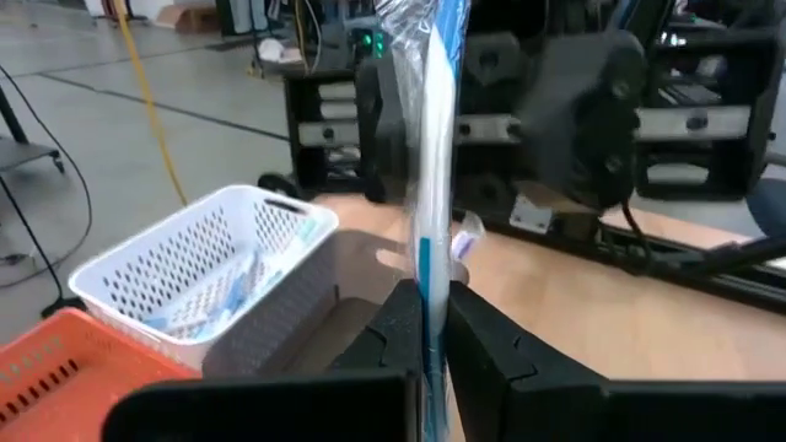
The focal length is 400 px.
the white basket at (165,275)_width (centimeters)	19
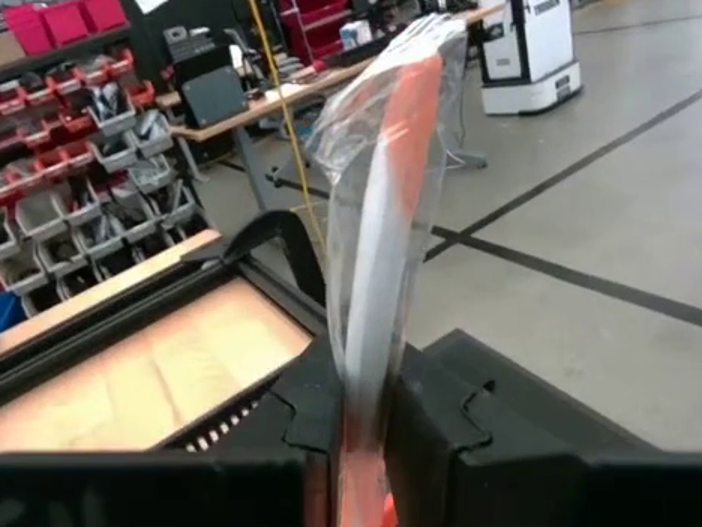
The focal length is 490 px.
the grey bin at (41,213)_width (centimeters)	18
